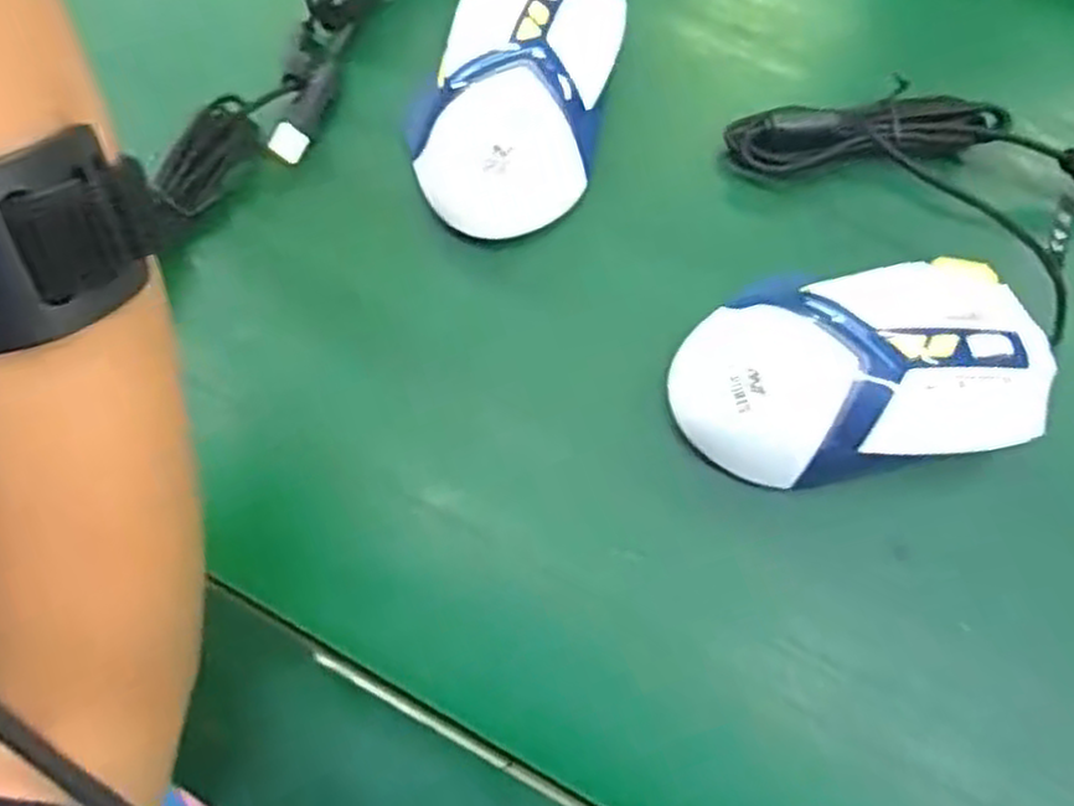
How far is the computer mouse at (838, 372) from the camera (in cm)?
28.5
